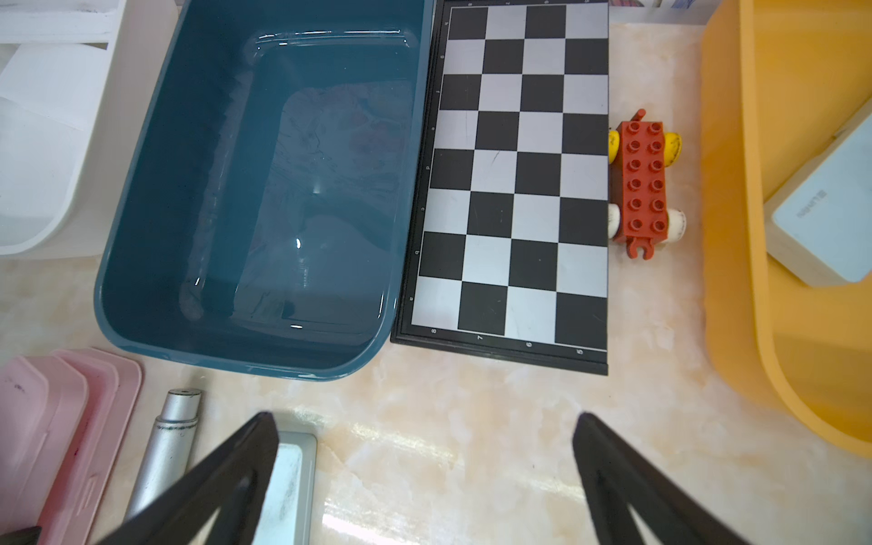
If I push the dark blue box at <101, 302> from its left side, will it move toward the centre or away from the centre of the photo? toward the centre
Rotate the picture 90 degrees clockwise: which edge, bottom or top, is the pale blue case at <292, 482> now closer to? top
